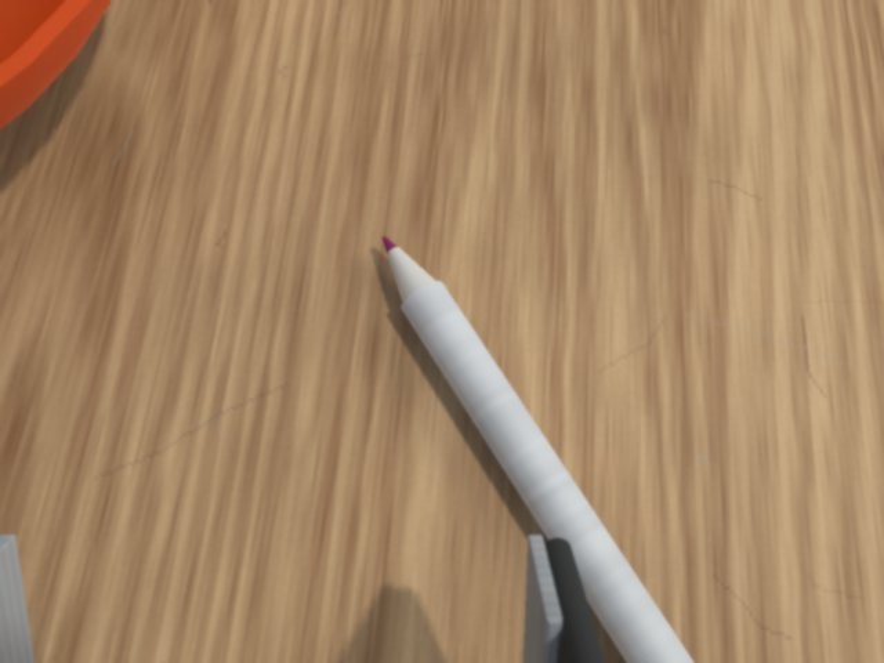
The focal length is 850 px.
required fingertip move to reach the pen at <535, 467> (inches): 1.4 to the right; 0.1 up; 1.2 forward
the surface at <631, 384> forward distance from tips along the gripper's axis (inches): 1.9
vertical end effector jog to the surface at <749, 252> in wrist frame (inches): 1.2 up
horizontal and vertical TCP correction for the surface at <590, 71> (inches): 2.0 to the right; 2.4 up
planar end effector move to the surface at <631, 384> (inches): 2.1 to the right; 0.4 up
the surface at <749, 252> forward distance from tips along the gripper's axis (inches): 2.6
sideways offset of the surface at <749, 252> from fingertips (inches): 3.1 to the right
